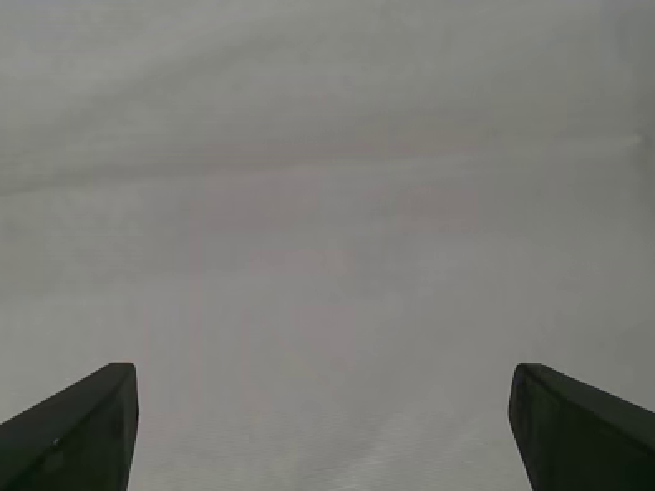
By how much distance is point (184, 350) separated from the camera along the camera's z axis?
0.231 m

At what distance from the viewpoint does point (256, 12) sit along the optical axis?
0.268 meters

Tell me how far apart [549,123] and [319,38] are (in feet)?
0.327

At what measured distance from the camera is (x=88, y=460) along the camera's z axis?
7.7 cm

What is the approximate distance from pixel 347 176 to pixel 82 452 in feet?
0.633

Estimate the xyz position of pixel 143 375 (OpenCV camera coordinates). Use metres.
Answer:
(-0.067, 0.047, 0.226)

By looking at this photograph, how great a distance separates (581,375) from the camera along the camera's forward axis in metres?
0.252

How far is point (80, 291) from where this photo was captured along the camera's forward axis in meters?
0.230

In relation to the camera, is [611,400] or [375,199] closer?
[611,400]

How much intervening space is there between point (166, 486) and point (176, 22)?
0.181m

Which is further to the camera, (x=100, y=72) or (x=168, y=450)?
(x=100, y=72)

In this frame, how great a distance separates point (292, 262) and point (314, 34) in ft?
0.316

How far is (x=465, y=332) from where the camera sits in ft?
0.818

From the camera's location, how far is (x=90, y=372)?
0.734ft

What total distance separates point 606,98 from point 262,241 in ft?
0.506

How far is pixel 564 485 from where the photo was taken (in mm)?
91

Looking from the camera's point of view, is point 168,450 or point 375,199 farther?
point 375,199

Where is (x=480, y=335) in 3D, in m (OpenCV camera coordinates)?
(0.057, 0.034, 0.250)

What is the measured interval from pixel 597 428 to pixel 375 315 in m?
0.162

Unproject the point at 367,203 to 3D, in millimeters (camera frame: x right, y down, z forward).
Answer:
(15, -16, 256)

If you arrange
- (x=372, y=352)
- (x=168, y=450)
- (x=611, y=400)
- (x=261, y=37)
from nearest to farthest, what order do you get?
(x=611, y=400) → (x=168, y=450) → (x=372, y=352) → (x=261, y=37)

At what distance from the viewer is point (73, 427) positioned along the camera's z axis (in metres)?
0.074

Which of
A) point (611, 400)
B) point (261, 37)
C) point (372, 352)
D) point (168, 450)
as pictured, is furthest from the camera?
point (261, 37)
